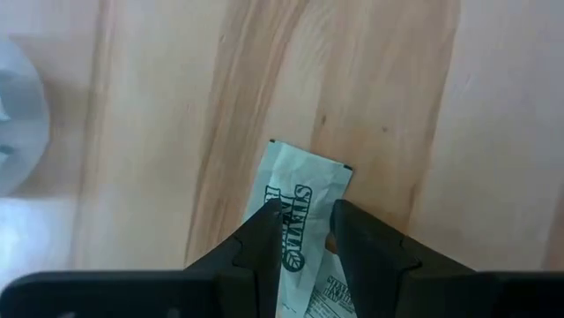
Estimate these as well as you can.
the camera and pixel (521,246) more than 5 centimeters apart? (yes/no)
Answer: yes
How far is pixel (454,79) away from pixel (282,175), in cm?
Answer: about 6.9 centimeters
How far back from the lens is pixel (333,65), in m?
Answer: about 0.104 meters
